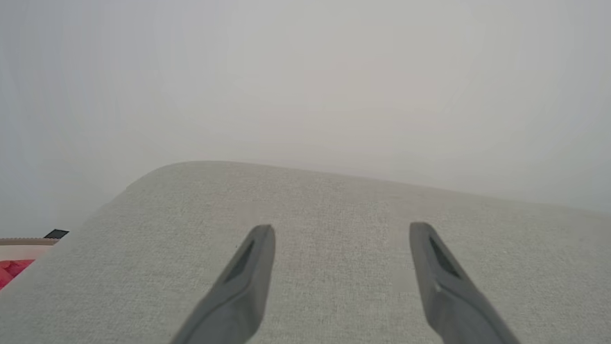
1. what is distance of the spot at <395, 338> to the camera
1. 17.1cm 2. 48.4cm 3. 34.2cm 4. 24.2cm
4. 24.2cm
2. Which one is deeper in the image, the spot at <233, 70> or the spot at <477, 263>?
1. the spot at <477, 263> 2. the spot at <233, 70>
2. the spot at <233, 70>
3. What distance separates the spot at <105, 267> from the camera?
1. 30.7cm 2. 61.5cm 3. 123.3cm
1. 30.7cm
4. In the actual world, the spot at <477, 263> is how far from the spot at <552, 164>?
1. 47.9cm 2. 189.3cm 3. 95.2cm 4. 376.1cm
1. 47.9cm
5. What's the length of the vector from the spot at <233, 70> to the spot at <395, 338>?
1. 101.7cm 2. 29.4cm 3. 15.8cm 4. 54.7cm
4. 54.7cm
